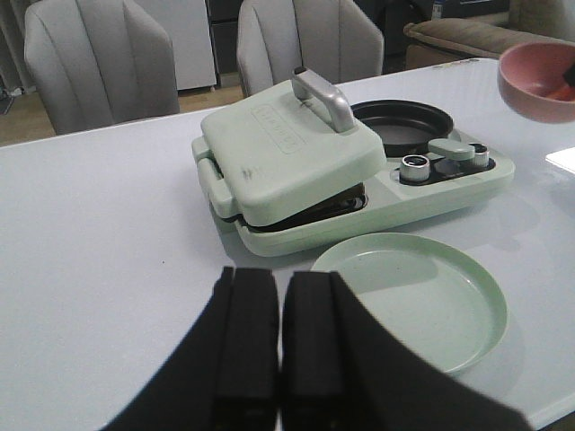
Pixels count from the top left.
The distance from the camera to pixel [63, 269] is 50.9 cm.
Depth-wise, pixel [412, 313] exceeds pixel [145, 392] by 34.8 cm.
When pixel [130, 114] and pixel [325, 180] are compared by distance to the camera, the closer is pixel [325, 180].
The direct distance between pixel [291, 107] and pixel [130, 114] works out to 132.8 cm.
